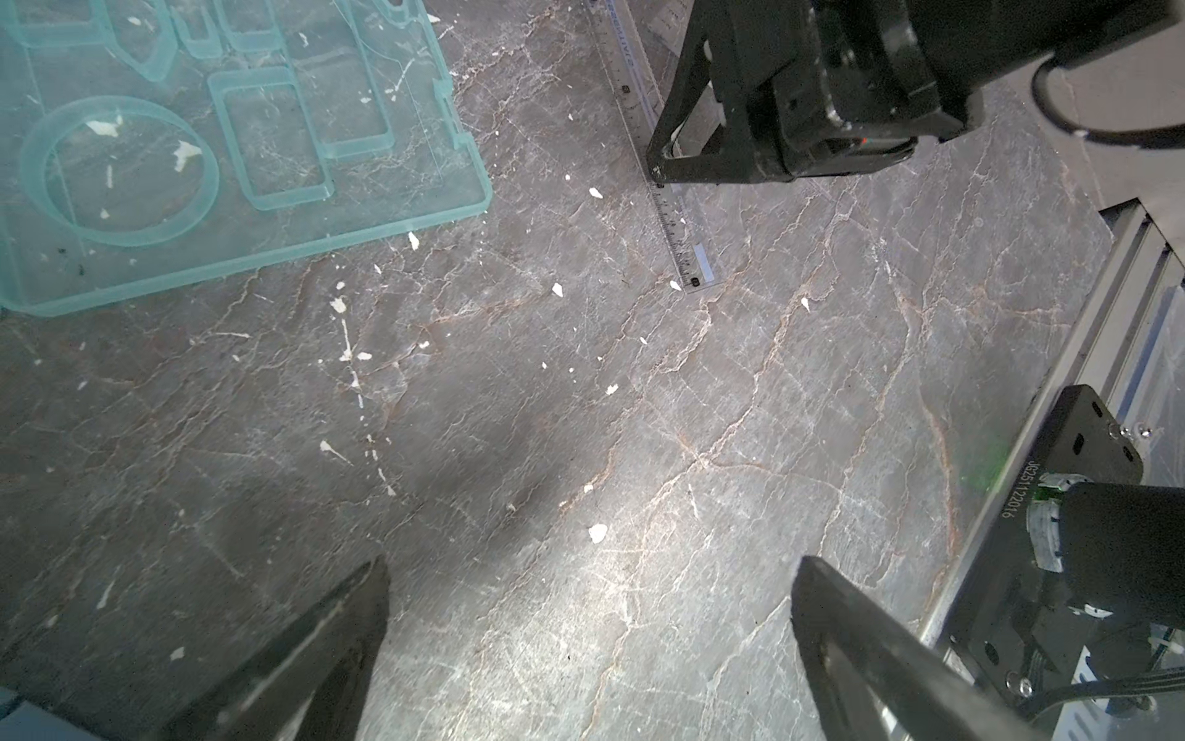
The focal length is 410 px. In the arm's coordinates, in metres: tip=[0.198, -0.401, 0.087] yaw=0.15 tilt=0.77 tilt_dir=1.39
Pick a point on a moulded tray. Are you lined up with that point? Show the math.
Moulded tray: at (224, 137)
Where the gripper would land if lowered vertically: (536, 540)
Error right in the picture ≈ -0.123 m
Error up in the picture ≈ 0.138 m
Picture right, in the arm's axes = (cos(yaw), sin(yaw)) = (cos(0.15), sin(0.15)) = (0.989, 0.149)
Picture up, in the arm's axes = (-sin(yaw), cos(yaw)) = (-0.149, 0.989)
Move = error right × picture right + error up × picture up = -0.123 × (0.989, 0.149) + 0.138 × (-0.149, 0.989) = (-0.142, 0.118) m
New position = tip + move = (0.198, -0.401) + (-0.142, 0.118) = (0.056, -0.283) m
Length of the move = √((-0.142)² + 0.118²) = 0.185 m
Lined up (within 0.02 m)? 0.185 ≥ 0.02, so no
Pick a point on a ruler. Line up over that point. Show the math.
Ruler: at (627, 65)
Where the gripper would land if lowered vertically: (536, 540)
Error right in the picture ≈ 0.040 m
Error up in the picture ≈ 0.218 m
Picture right, in the arm's axes = (cos(yaw), sin(yaw)) = (cos(0.15), sin(0.15)) = (0.989, 0.149)
Picture up, in the arm's axes = (-sin(yaw), cos(yaw)) = (-0.149, 0.989)
Move = error right × picture right + error up × picture up = 0.040 × (0.989, 0.149) + 0.218 × (-0.149, 0.989) = (0.007, 0.222) m
New position = tip + move = (0.198, -0.401) + (0.007, 0.222) = (0.205, -0.179) m
Length of the move = √(0.007² + 0.222²) = 0.222 m
Already lined up (within 0.02 m)? 0.222 ≥ 0.02, so no
